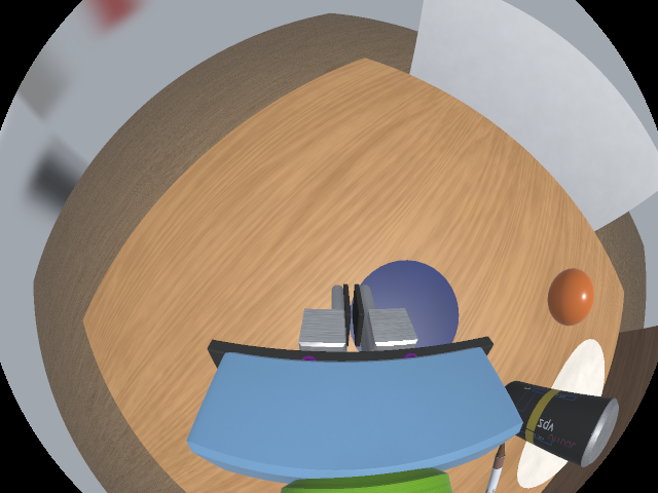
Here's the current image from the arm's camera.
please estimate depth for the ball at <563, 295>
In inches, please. 5.0 in
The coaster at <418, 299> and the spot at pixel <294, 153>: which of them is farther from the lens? The spot at pixel <294, 153>
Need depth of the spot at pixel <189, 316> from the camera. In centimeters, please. 18.3 cm
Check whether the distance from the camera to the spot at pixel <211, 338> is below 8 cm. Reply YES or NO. NO
